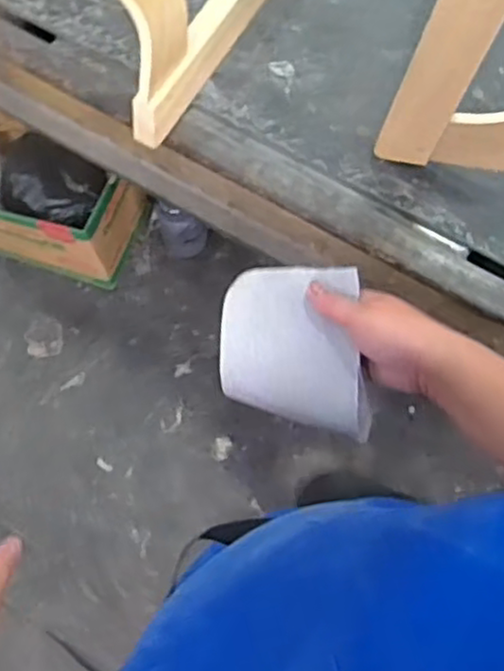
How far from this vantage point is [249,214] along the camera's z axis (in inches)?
41.12

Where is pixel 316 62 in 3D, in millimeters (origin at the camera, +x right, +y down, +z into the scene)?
(78, -339, 884)

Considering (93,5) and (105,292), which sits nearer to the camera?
(93,5)

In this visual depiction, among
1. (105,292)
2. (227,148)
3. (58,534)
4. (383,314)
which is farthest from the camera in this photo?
(105,292)

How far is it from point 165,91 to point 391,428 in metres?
0.811

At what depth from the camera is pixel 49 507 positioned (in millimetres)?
1429

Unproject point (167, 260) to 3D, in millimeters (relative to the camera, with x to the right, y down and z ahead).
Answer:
(-189, -167, 1563)

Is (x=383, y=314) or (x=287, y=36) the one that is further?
(x=287, y=36)

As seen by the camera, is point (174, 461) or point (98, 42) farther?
point (174, 461)

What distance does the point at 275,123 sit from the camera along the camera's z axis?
86.8 cm

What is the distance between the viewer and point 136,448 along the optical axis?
1463 millimetres

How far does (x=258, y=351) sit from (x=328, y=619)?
12.18 inches

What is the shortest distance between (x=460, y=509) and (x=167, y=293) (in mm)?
1288

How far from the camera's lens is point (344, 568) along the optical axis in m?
0.327

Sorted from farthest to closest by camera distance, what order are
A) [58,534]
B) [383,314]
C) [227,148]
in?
[58,534] > [227,148] > [383,314]

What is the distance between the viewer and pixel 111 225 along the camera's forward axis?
1405 millimetres

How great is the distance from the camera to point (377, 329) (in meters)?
0.551

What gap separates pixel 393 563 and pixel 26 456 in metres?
1.277

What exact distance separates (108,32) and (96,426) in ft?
2.689

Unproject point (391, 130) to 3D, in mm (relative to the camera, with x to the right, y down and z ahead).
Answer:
(153, -228, 797)

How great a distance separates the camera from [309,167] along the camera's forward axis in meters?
0.850

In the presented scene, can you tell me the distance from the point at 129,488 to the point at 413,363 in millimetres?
1014

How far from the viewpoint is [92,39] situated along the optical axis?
90.8cm
